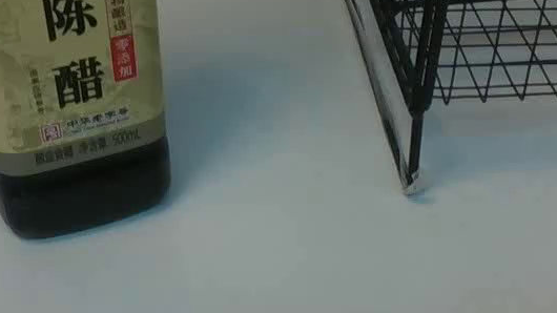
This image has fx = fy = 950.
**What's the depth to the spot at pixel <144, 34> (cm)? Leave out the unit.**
33

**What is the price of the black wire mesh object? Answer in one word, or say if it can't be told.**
Unknown

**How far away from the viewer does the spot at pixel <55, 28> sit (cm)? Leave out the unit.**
31

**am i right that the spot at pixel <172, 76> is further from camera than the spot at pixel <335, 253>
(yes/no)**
yes

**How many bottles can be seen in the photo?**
There is one bottle.

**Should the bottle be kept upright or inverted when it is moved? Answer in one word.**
Upright

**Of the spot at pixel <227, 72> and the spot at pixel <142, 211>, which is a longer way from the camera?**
spot at pixel <227, 72>

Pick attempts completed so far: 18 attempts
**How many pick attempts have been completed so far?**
18 attempts have been completed so far.

